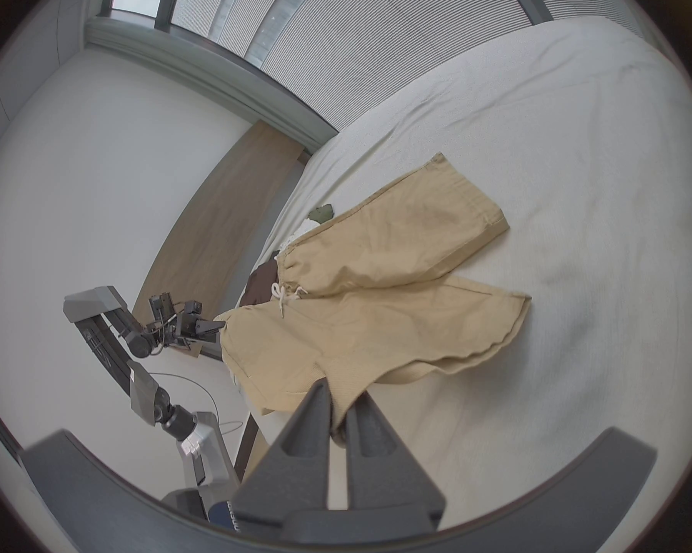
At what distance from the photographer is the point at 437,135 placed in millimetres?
366

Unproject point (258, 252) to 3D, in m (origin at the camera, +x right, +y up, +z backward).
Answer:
(-0.488, 0.134, -1.052)

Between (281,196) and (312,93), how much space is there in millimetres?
709

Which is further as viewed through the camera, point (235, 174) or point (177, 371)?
point (235, 174)

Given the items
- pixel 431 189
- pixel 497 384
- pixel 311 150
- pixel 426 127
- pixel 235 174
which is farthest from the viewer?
pixel 311 150

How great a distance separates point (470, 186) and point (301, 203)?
75.6cm

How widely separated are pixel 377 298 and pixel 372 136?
0.655 meters

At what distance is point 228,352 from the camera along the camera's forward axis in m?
0.285

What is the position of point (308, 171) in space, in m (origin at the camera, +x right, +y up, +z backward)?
(-0.225, 0.636, -1.112)

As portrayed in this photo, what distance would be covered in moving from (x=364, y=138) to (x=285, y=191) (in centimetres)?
66.8

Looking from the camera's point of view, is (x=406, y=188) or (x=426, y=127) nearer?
(x=406, y=188)

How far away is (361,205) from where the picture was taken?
0.455 metres

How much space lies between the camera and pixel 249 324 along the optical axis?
335mm

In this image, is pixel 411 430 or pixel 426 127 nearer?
pixel 411 430

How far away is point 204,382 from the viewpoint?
2.758 feet

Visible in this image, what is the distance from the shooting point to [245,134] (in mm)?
1023

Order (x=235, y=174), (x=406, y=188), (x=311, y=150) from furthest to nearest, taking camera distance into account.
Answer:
(x=311, y=150) > (x=235, y=174) > (x=406, y=188)

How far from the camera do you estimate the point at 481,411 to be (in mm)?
145

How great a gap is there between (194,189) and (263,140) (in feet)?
1.812

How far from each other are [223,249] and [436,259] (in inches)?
40.86

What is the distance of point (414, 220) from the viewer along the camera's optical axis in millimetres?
314

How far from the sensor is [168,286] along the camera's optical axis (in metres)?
0.762

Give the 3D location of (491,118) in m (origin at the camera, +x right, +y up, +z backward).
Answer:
(0.281, 0.300, -0.266)
